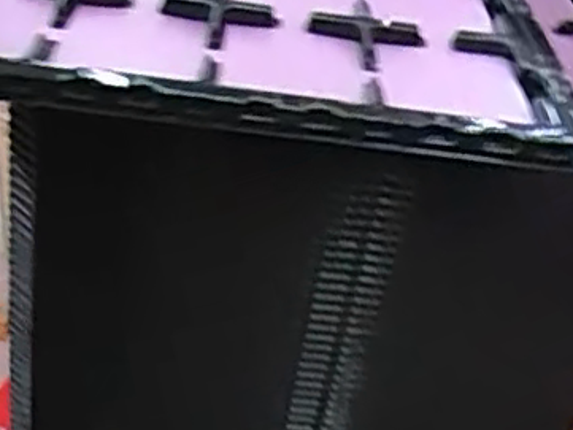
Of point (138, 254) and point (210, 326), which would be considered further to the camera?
point (210, 326)

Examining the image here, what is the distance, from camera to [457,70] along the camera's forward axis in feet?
1.653

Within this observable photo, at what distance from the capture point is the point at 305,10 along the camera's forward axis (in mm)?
533

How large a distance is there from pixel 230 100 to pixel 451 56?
0.147 metres

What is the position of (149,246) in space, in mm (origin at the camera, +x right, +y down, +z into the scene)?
(-73, 17, 509)

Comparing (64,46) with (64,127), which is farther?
(64,46)

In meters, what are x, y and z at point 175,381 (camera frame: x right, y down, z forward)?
(-0.069, 0.103, 0.596)

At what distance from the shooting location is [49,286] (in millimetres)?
534

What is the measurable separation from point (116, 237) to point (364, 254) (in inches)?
5.46

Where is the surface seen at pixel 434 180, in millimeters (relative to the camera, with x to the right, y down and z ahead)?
(75, -18, 494)

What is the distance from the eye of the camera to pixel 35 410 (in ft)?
1.974

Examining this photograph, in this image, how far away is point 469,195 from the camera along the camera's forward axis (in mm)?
512

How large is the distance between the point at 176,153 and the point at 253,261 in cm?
10.2

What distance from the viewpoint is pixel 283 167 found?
45.8 cm

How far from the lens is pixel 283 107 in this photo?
432mm

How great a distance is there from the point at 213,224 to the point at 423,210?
11.3cm

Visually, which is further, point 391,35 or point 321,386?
point 321,386

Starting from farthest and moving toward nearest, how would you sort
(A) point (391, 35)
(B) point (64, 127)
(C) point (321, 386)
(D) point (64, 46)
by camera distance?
(C) point (321, 386), (A) point (391, 35), (D) point (64, 46), (B) point (64, 127)

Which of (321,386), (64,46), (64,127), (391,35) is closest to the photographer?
(64,127)

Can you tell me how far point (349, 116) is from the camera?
43.1cm

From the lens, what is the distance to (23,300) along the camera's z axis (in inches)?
21.55

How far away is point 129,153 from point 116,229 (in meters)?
0.065

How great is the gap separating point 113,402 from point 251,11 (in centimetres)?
26.0
